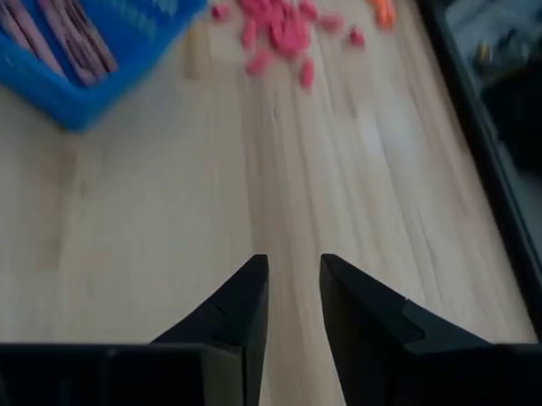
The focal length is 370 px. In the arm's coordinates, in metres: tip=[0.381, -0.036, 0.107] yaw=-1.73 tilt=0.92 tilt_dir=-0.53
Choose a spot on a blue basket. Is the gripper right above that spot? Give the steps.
Blue basket: at (138, 24)
Spot straight below the gripper: (190, 324)
Error right in the image ≈ -0.060 m
Error up in the image ≈ 0.189 m
Image right, in the arm's axes = (cos(yaw), sin(yaw)) = (cos(-1.73), sin(-1.73)) = (-0.159, -0.987)
Image up, in the arm's axes = (-sin(yaw), cos(yaw)) = (0.987, -0.159)
Move = error right · image right + error up · image up = -0.060 · (-0.159, -0.987) + 0.189 · (0.987, -0.159) = (0.196, 0.029) m
Goal = tip + move = (0.381, -0.036) + (0.196, 0.029) = (0.577, -0.007) m
Distance to move = √(0.196² + 0.029²) = 0.198 m
Lined up (within 0.02 m)? 0.198 ≥ 0.02, so no
